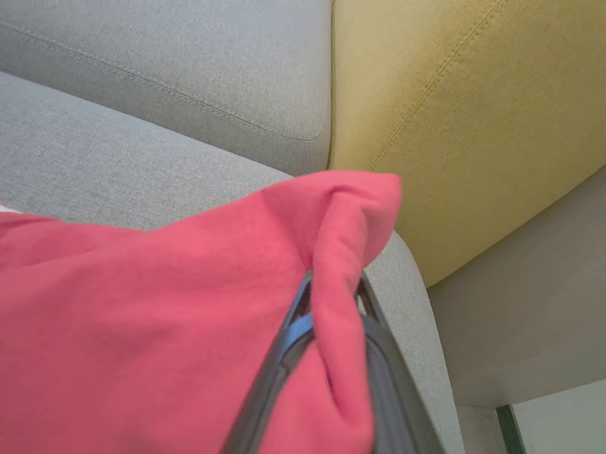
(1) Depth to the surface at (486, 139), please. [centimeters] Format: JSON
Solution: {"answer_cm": 36.1}
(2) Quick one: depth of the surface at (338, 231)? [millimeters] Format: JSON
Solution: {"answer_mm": 90}
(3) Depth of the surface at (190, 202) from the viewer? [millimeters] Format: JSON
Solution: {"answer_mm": 251}
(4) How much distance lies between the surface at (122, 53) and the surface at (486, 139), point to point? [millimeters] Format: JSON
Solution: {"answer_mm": 440}
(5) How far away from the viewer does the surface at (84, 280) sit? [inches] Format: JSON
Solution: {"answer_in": 4.4}
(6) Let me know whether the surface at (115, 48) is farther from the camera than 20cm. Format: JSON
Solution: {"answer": true}
